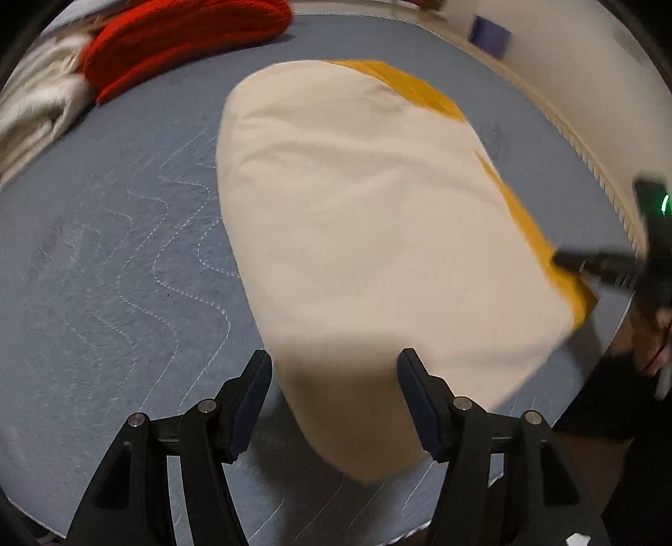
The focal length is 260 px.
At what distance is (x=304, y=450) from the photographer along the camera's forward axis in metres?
0.178

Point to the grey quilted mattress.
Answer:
[105,261]

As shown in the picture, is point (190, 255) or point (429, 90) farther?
point (429, 90)

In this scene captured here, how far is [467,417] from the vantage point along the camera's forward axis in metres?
0.070

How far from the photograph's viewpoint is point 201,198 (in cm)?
26.1

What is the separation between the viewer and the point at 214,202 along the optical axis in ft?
0.850

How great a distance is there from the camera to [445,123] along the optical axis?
0.283 m

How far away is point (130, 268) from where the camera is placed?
22.2 centimetres

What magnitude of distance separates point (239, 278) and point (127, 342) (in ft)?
0.460

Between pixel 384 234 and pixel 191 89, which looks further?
pixel 191 89

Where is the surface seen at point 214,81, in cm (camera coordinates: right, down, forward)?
(-26.1, -44.0, 38.6)

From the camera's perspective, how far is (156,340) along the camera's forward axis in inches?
7.87

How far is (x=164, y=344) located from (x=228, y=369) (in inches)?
2.85

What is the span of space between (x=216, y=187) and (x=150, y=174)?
0.130m

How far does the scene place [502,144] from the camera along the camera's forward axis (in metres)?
0.397

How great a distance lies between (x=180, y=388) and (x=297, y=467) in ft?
0.404

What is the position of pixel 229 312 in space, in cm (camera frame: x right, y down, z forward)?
(-9.4, 2.5, 21.7)

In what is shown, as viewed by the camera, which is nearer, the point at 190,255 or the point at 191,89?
the point at 190,255

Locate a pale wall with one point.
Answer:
(566, 63)
